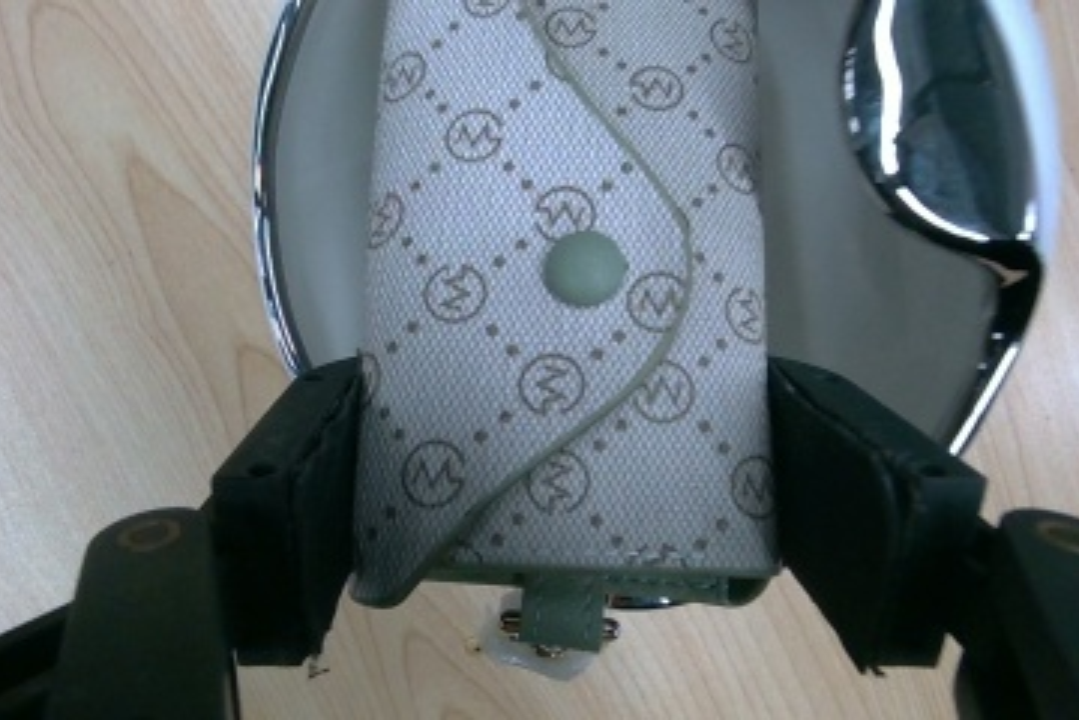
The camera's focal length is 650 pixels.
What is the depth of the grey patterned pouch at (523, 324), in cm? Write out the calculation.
Real span ≈ 5.2 cm
Endpoints: (367, 324), (762, 324)
Span in the image = 762 - 367 = 395 px
Depth = focal length * real span / span in the image = 650 * 5.2 / 395 = 8.6 cm
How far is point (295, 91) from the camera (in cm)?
10.7
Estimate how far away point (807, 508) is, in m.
0.08
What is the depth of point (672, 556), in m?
0.08
